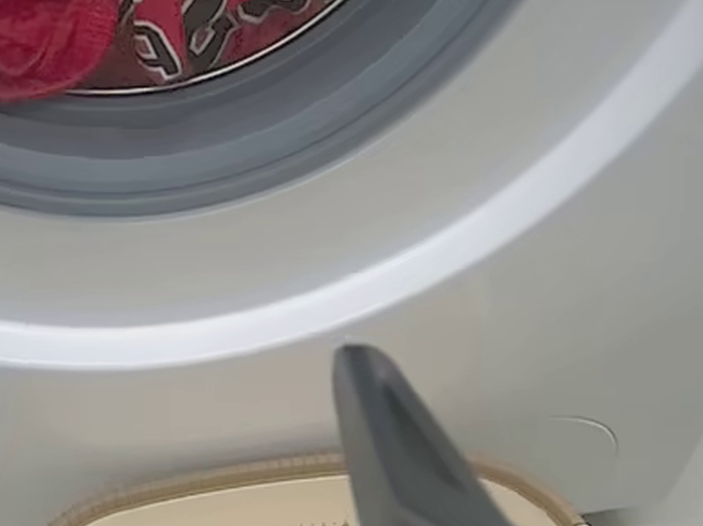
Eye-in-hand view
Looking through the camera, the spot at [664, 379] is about 49.1 centimetres away.
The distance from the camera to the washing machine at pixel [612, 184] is 38.3 centimetres.
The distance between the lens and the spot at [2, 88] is 34.4 centimetres.
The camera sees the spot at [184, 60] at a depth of 37.7 centimetres.
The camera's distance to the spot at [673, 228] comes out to 41.3 centimetres.
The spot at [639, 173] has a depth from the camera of 38.3 centimetres.
